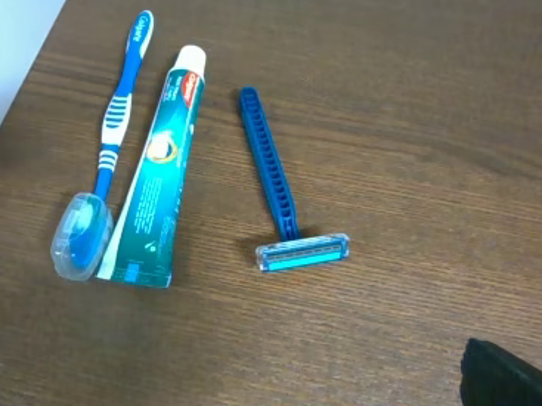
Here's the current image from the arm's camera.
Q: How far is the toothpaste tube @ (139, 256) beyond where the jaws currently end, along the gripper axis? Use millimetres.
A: In the gripper's forward direction, the gap from the tips to the toothpaste tube @ (139, 256) measures 117mm.
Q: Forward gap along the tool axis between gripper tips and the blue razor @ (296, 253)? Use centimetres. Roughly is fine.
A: The axial distance from the jaws to the blue razor @ (296, 253) is 12cm.
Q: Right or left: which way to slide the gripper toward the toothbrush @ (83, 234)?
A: To reach the toothbrush @ (83, 234), the hand has to go left.
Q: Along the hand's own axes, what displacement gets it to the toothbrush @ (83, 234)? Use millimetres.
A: In the end effector's own frame, reaching the toothbrush @ (83, 234) takes a move of 56mm left, 33mm down and 114mm forward.
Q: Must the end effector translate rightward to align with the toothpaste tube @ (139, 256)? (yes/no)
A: no
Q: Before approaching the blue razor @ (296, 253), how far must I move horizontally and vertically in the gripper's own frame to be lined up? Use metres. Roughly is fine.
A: Aligning the claw with the blue razor @ (296, 253) in the end effector's frame takes 0.04m right and 0.04m down.
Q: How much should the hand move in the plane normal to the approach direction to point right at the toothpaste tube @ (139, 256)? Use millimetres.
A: The alignment correction needed for the toothpaste tube @ (139, 256) in the end effector's frame is 32mm left and 46mm down.
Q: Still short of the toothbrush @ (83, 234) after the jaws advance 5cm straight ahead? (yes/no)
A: yes
